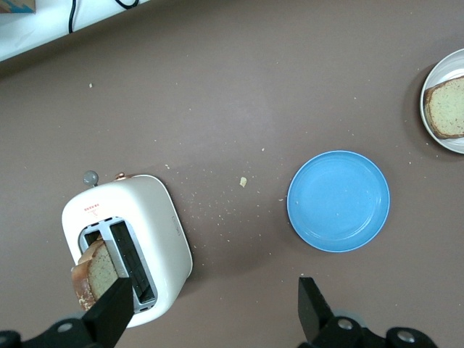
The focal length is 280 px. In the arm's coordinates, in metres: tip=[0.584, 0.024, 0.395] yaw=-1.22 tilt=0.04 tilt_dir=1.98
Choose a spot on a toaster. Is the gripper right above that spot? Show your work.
Toaster: pixel (127, 243)
Going straight down, the gripper lands at: (238, 189)
Error right in the picture ≈ -0.170 m
Error up in the picture ≈ -0.064 m
Picture right, in the arm's axes = (cos(yaw), sin(yaw)) = (cos(-1.22), sin(-1.22)) = (0.344, -0.939)
Picture up, in the arm's axes = (-sin(yaw), cos(yaw)) = (0.939, 0.344)
Move = error right × picture right + error up × picture up = -0.170 × (0.344, -0.939) + (-0.064) × (0.939, 0.344) = (-0.119, 0.138) m
Target = tip + move = (0.584, 0.024) + (-0.119, 0.138) = (0.465, 0.162) m
Distance to move = √((-0.119)² + 0.138²) = 0.182 m
Lined up (within 0.02 m)? 0.182 ≥ 0.02, so no
